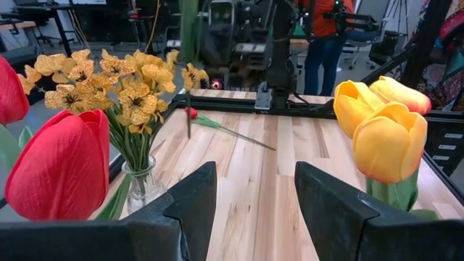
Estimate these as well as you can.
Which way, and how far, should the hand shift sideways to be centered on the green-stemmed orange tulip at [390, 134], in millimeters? Right: 58 millimeters.
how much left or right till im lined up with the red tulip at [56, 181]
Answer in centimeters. Left: 7.1 centimeters.
